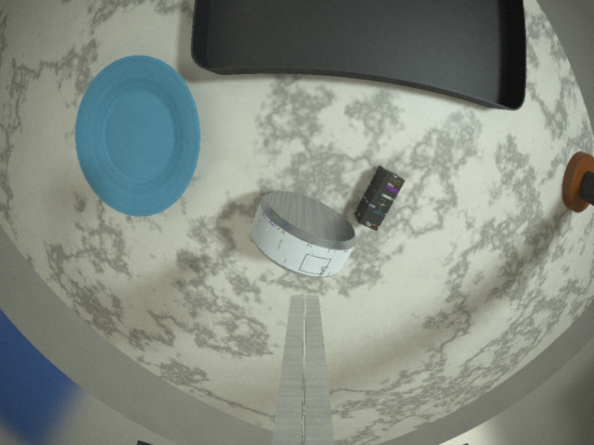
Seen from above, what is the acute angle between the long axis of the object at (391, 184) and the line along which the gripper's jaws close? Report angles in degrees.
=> 67
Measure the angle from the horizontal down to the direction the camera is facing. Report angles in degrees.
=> 66
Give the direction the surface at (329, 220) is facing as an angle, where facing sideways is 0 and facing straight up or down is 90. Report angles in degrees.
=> 0
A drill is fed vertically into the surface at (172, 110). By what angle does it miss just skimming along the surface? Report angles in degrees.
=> 66
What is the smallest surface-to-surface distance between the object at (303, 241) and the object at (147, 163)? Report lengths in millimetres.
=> 70
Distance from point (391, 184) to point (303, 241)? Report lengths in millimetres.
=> 99
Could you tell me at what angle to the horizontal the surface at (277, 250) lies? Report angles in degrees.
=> 26
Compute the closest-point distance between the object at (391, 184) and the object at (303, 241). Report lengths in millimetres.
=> 8
